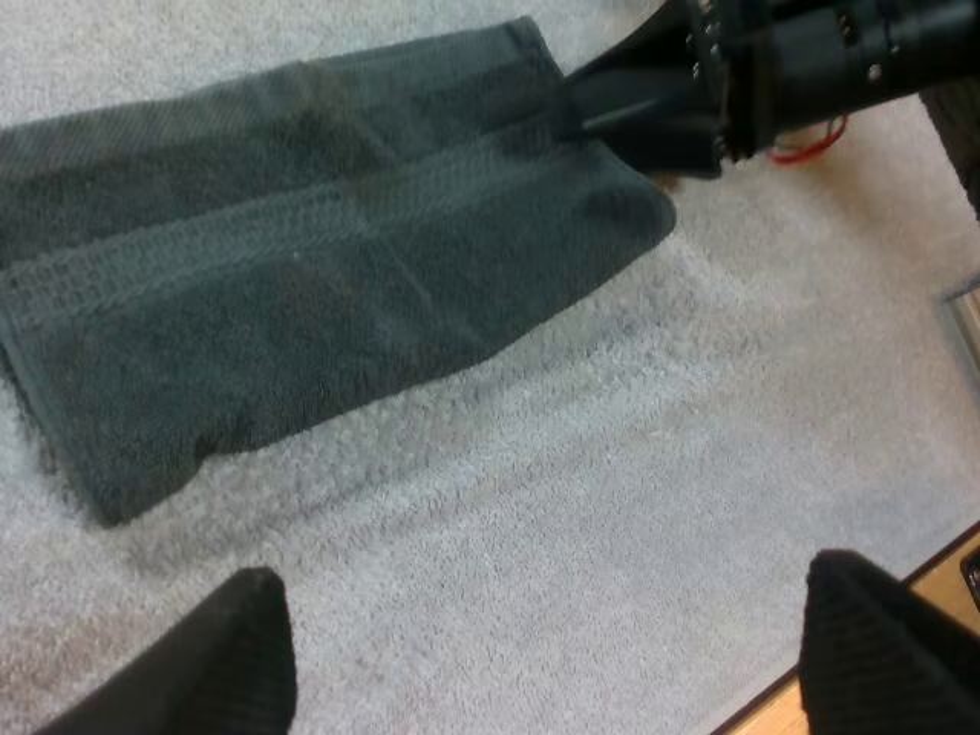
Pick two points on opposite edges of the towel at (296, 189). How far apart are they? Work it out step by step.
Real size ~ 14.5 cm
Edge pixels: (245, 76), (388, 394)
Size in pixels = sqrt((388 - 245)**2 + (394 - 76)**2) = 349 px
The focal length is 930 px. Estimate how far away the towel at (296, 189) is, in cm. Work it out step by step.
Distance from the camera = focal length * real size / size in pixels = 930 * 14.5 / 349 = 38.6 cm
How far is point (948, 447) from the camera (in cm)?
54.7
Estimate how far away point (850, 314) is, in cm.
53.7
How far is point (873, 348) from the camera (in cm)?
53.8
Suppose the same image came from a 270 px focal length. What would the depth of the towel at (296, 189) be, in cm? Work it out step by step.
Distance from the camera = focal length * real size / size in pixels = 270 * 14.5 / 349 = 11.2 cm
